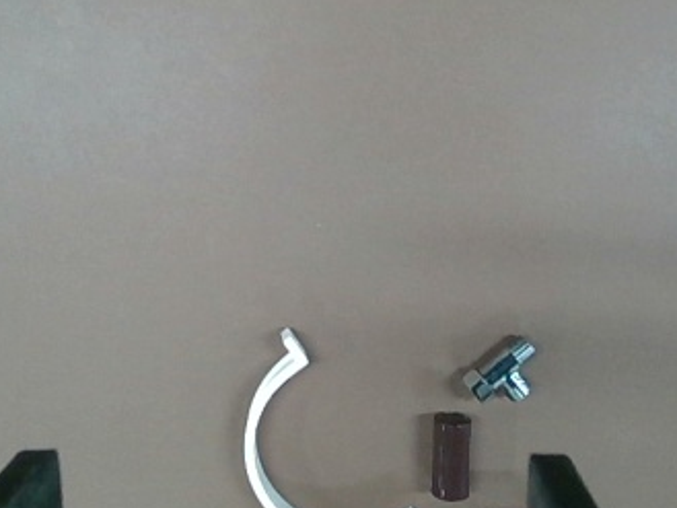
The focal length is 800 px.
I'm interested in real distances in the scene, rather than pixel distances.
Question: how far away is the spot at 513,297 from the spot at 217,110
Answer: about 27.0 cm

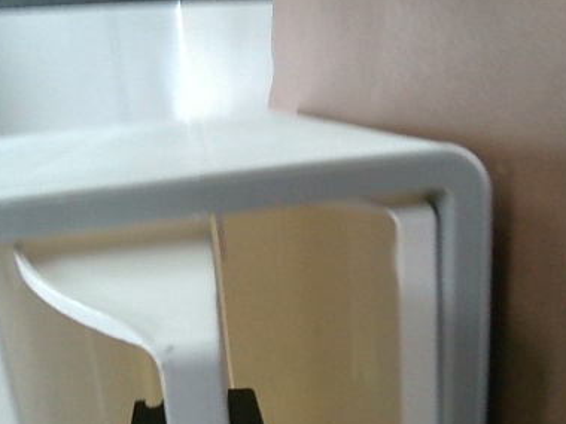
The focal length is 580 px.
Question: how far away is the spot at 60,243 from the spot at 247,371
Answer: about 12.8 cm

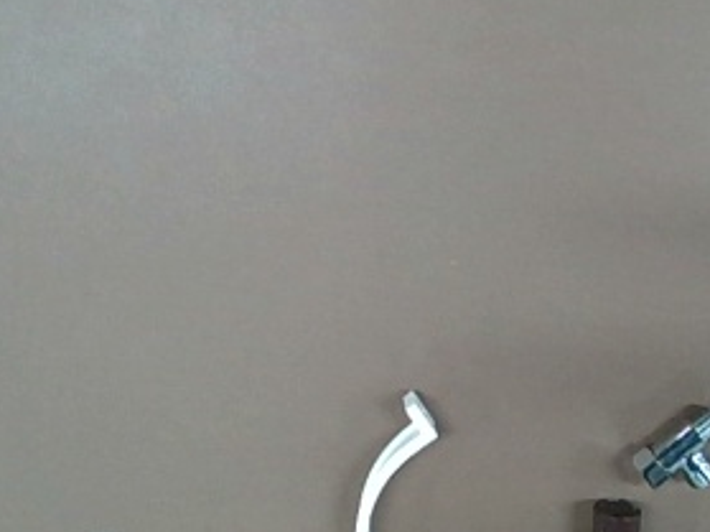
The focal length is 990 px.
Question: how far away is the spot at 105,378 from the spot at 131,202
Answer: about 10.8 cm

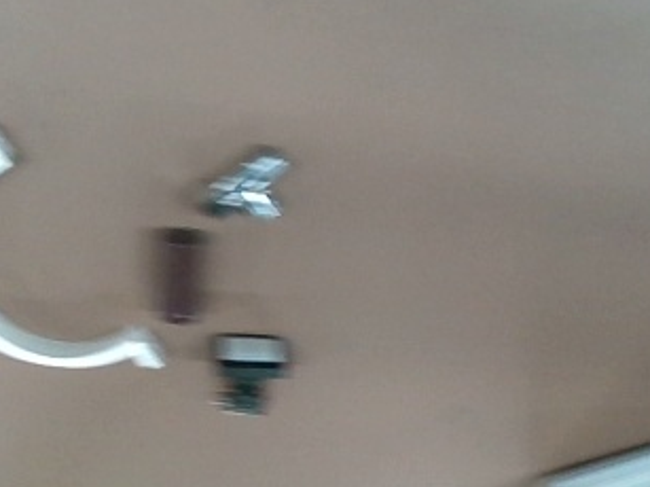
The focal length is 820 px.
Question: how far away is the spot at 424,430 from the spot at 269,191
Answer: about 24.7 cm

